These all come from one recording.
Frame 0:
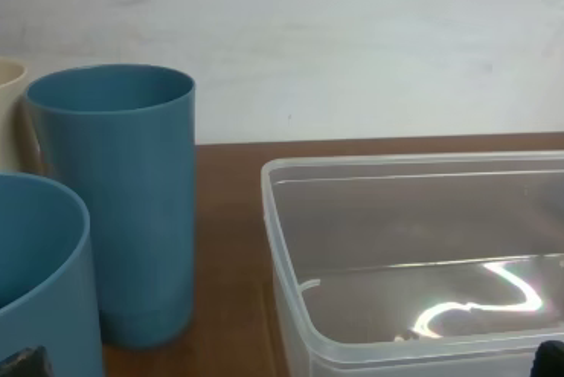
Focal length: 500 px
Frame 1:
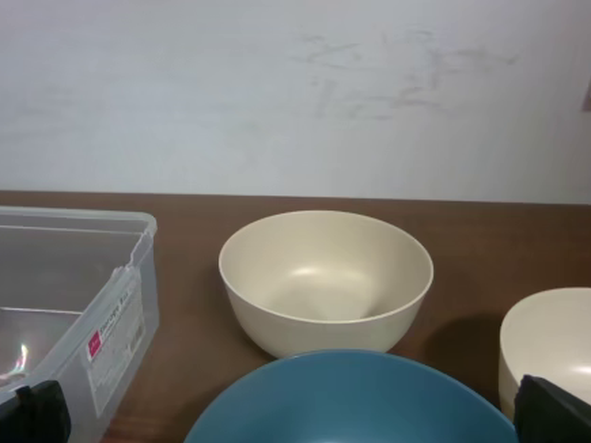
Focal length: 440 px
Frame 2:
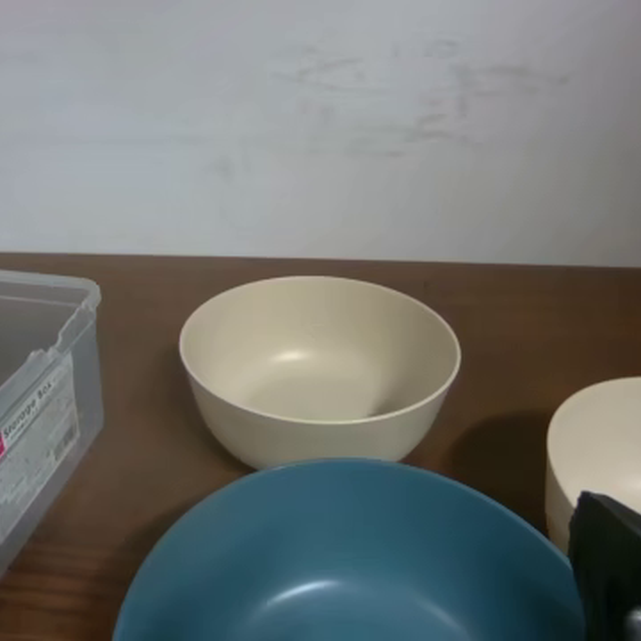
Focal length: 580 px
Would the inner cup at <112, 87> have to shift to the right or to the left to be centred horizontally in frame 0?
Right
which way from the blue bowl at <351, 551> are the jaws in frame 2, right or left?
Left
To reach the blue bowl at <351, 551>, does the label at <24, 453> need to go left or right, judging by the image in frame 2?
Right
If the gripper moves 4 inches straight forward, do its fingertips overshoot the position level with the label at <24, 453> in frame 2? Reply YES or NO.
NO
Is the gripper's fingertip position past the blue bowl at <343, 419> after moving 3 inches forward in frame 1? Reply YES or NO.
NO
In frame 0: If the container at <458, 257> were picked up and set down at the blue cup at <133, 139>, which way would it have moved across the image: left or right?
Left
